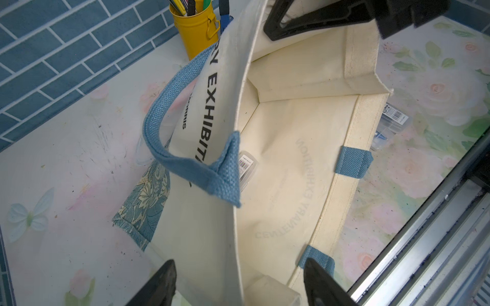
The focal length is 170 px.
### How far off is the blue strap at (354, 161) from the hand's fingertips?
Approximately 217 mm.

